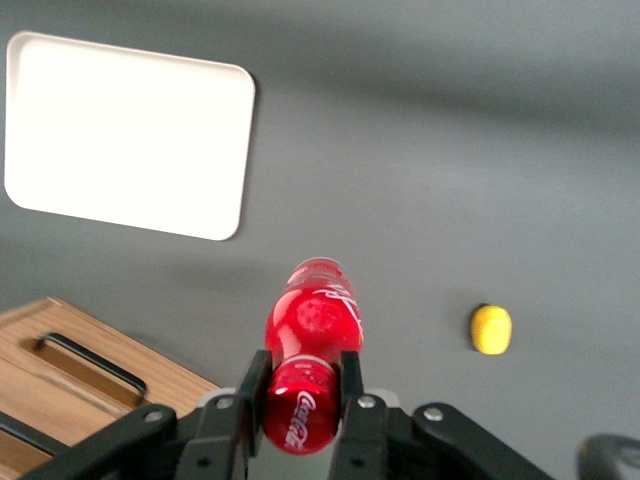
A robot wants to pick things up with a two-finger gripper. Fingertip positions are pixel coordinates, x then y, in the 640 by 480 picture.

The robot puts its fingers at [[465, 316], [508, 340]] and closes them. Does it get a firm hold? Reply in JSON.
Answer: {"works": true}

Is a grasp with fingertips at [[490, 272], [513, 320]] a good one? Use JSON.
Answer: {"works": false, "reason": "slips"}

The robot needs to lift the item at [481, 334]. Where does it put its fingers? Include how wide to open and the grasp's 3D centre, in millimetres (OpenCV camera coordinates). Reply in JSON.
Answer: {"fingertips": [[460, 331], [513, 329]], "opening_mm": 85, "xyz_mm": [262, 145, 618]}

